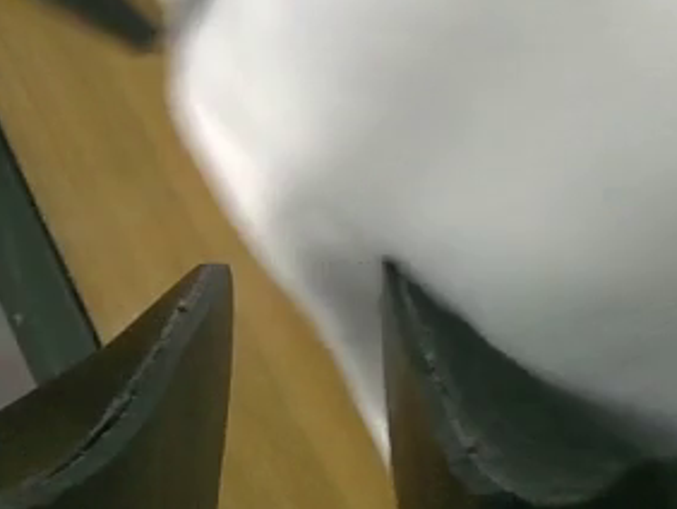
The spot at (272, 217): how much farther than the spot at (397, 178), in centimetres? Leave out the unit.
4.3
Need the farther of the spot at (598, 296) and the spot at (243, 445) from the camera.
spot at (243, 445)
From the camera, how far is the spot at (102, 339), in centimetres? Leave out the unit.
36.5
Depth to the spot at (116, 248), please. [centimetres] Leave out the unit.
30.8
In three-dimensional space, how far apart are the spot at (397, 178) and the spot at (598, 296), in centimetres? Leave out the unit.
4.1
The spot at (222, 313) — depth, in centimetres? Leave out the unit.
13.3
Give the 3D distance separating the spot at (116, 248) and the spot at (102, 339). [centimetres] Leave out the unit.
6.9
